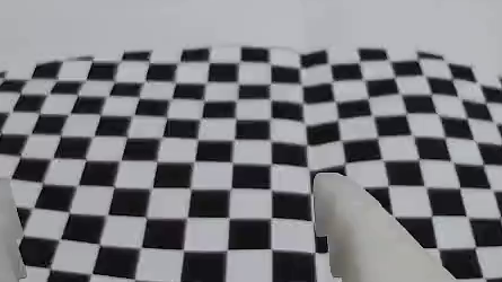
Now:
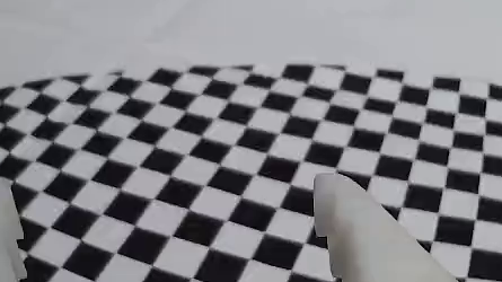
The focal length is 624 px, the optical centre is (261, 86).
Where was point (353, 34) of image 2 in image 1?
[101, 22]
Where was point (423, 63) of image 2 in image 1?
[171, 38]
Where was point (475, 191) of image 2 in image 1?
[229, 159]
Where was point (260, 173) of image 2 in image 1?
[13, 176]
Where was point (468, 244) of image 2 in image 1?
[225, 215]
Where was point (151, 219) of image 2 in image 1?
out of view
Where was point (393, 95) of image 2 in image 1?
[140, 76]
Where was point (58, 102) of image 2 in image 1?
out of view
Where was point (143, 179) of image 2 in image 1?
out of view
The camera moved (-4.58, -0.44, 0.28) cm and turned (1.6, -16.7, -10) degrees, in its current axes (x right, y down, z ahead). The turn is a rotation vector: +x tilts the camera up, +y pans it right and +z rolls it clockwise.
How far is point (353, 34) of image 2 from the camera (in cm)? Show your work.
Same point in image 1: (101, 22)
Lens distortion: too large to triangulate
Depth ≈ 46.2 cm
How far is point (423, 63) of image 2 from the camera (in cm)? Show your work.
Same point in image 1: (171, 38)
Lens distortion: too large to triangulate
Depth ≈ 42.7 cm
